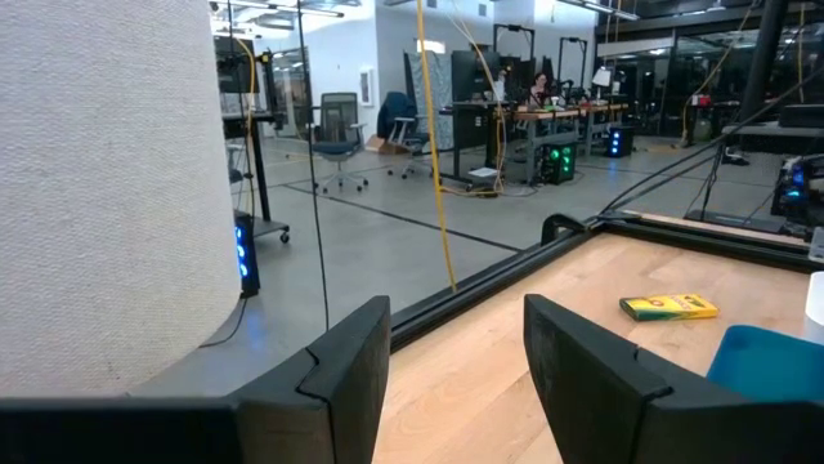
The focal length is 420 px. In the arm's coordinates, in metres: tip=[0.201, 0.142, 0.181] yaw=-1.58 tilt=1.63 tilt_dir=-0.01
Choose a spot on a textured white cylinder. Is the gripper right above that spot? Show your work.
Textured white cylinder: pixel (121, 281)
Where the gripper would land: below the image
Offset right in the image ≈ -0.104 m
Offset up in the image ≈ 0.023 m
Image right, in the arm's axes = (cos(yaw), sin(yaw)) = (cos(-1.58), sin(-1.58)) = (-0.009, -1.000)
Image up, in the arm's axes = (-sin(yaw), cos(yaw)) = (1.000, -0.009)
Move = offset right * image right + offset up * image up = -0.104 * (-0.009, -1.000) + 0.023 * (1.000, -0.009) = (0.024, 0.104) m
New position = tip + move = (0.201, 0.142) + (0.024, 0.104) = (0.225, 0.246) m
Length of the move = sqrt(0.024^2 + 0.104^2) = 0.107 m
Lined up (within 0.02 m)? 0.107 >= 0.02, so no
